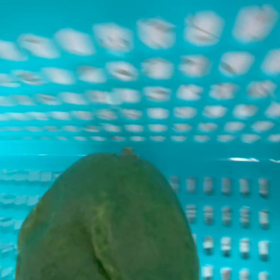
Of the surface at (233, 68) and the surface at (204, 248), the camera is farther from the surface at (204, 248).
From the lens, the surface at (216, 36) is about 6.6 centimetres away.
Measured point to point, the surface at (204, 248) and the surface at (267, 86) are 9.0 centimetres apart.
The distance from the surface at (273, 148) to the surface at (36, 33) is 12.5 centimetres.
Looking through the camera, the surface at (242, 90) is about 8.6 centimetres away.
In camera coordinates, the surface at (267, 86) has a depth of 8.4 centimetres.
The surface at (273, 148) has a depth from the camera of 13.7 centimetres.
The camera is separated from the surface at (36, 33) by 5.9 centimetres.
